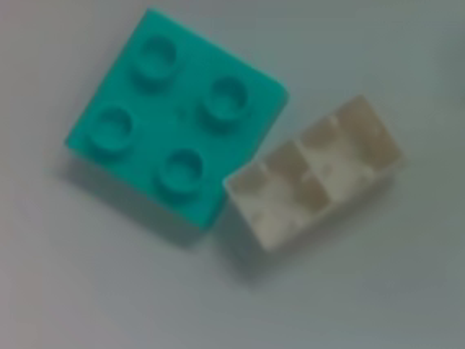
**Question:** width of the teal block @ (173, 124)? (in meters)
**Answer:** about 0.031 meters

